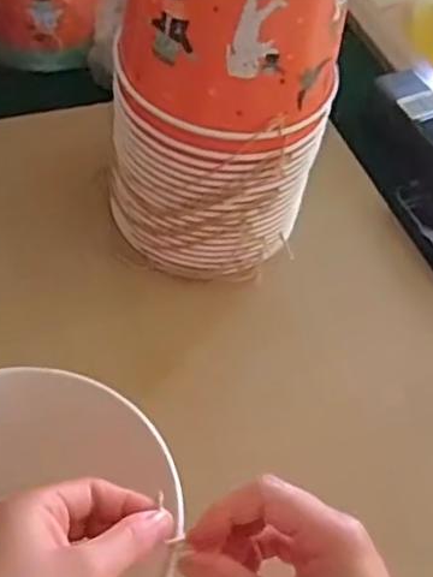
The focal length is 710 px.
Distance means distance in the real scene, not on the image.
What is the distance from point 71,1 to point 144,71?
0.854 ft

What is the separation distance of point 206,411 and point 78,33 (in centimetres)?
40.4

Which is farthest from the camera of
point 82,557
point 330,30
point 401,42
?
point 401,42

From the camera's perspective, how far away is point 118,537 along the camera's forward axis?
0.29 m

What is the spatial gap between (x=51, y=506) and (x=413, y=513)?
31.1cm

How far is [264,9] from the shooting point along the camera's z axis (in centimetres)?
42.3

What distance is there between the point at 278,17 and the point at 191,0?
0.05 metres

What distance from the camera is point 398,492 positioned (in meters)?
0.52

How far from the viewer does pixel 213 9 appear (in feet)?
1.40

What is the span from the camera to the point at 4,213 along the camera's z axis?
60.1cm

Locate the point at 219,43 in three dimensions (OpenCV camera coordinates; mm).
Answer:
(1, -149, 442)

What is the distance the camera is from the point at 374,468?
1.751 feet

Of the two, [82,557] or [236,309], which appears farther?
[236,309]

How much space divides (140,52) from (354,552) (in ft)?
1.12

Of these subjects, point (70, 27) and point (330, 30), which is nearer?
point (330, 30)

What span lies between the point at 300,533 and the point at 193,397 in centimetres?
27.5

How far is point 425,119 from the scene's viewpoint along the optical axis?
2.302 feet

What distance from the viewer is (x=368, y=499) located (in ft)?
1.73

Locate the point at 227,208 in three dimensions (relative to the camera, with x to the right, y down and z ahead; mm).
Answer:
(8, -60, 540)

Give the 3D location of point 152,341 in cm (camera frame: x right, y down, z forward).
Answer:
(-5.5, 4.6, 59.9)

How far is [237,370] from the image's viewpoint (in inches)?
22.91

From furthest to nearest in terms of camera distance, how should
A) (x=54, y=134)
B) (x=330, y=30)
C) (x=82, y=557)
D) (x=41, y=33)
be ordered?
(x=41, y=33), (x=54, y=134), (x=330, y=30), (x=82, y=557)

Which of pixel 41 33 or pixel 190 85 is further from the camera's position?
pixel 41 33
